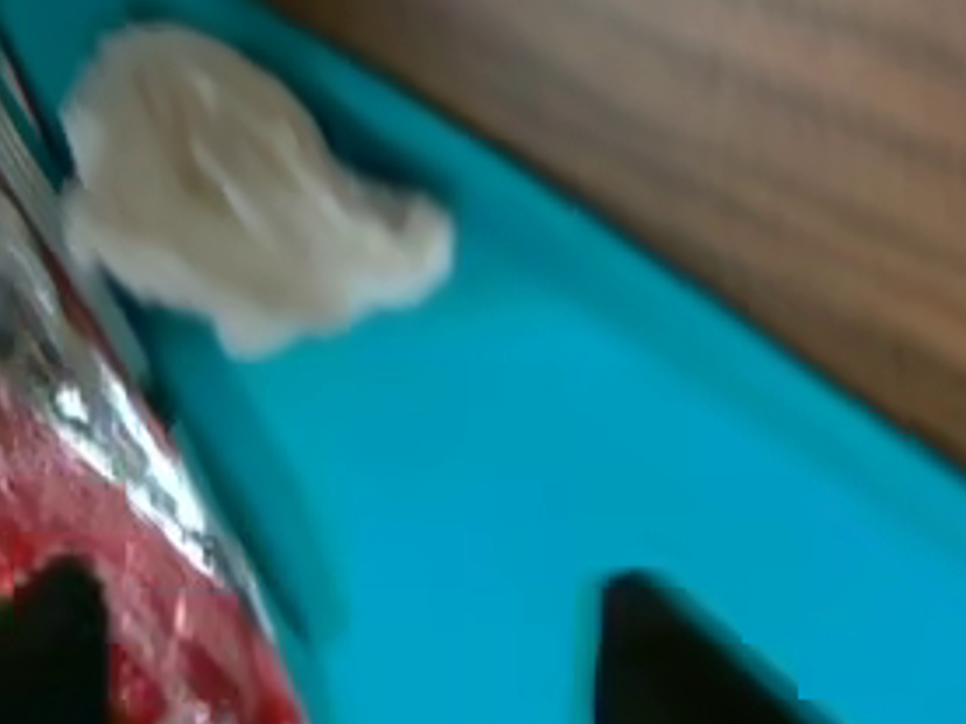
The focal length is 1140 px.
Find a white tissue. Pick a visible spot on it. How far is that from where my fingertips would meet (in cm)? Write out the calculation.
Where the fingertips would meet: pixel (343, 614), depth ≈ 9.5 cm
White tissue: pixel (222, 211), depth ≈ 14.7 cm
Forward = object depth - fingertip depth = 14.7 - 9.5 = 5.2 cm
Right of the fingertips ≈ -1.6 cm
Down from the fingertips ≈ -3.4 cm
Total distance = sqrt(forward^2 + right^2 + down^2) = sqrt(5.2^2 + (-1.6)^2 + (-3.4)^2) = 6.4 cm
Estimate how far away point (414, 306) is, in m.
0.185
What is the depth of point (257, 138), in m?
0.147
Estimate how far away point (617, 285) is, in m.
0.175
